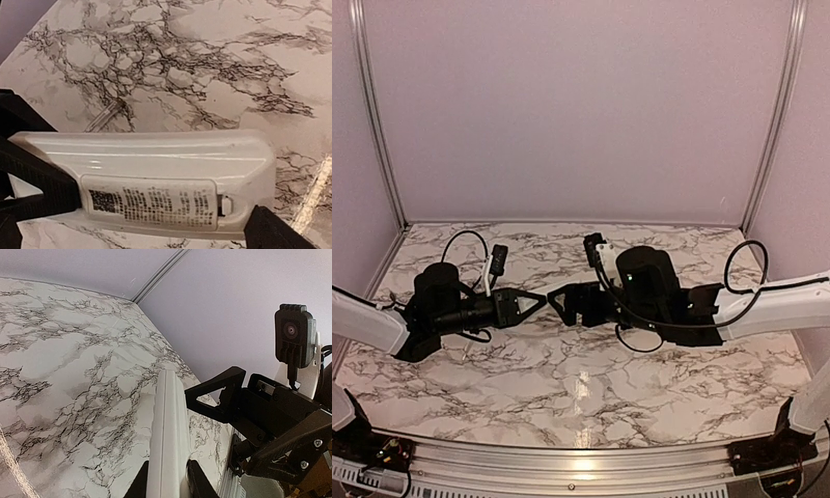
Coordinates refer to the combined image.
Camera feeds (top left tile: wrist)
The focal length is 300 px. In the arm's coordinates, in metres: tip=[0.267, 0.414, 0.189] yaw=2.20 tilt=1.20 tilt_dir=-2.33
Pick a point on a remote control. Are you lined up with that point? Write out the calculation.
Remote control: pixel (152, 174)
Spot straight below the gripper: (156, 238)
Error right in the picture: about 0.005 m
Error up in the picture: about 0.021 m
Picture right, in the arm's axes = (cos(yaw), sin(yaw)) = (cos(2.20), sin(2.20)) = (-0.589, 0.808)
Picture up, in the arm's axes = (-sin(yaw), cos(yaw)) = (-0.808, -0.589)
Move = error right * picture right + error up * picture up = 0.005 * (-0.589, 0.808) + 0.021 * (-0.808, -0.589) = (-0.020, -0.008) m
Goal = tip + move = (0.267, 0.414) + (-0.020, -0.008) = (0.247, 0.406) m
Length of the move = sqrt((-0.020)^2 + (-0.008)^2) = 0.022 m
Lined up (within 0.02 m)? 0.022 >= 0.02, so no
